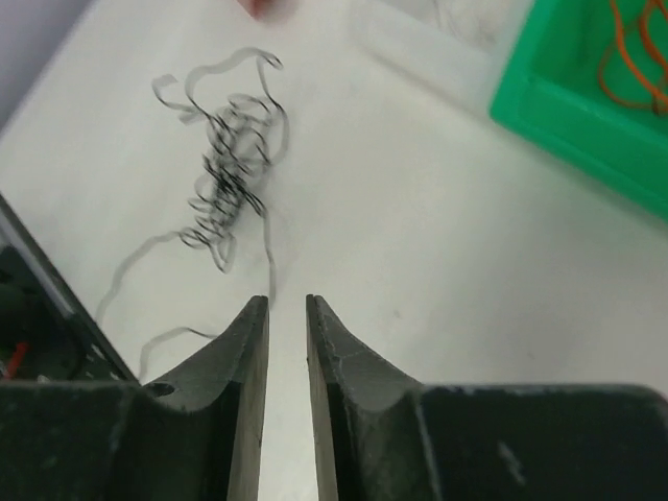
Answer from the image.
Tell me the distance from the viewpoint to the spot at (562, 152). In millimeters, please. Digits only.

227

How far away from the viewer does the spot at (420, 211) sit (millimeters)? Digits only.

277

How far away from the viewer does the spot at (462, 153) sit (millimeters)? Digits only.

278

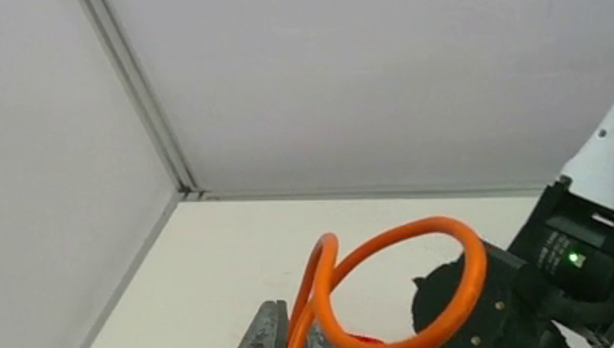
Tell me the distance from the viewpoint to the spot at (261, 135). In millimeters, please. Digits only.

1078

How far away from the viewer does the spot at (104, 288) sit (millimeters)? Digits only.

986

How far away from the viewer does the spot at (131, 322) sit (millimeters)? Digits only.

927

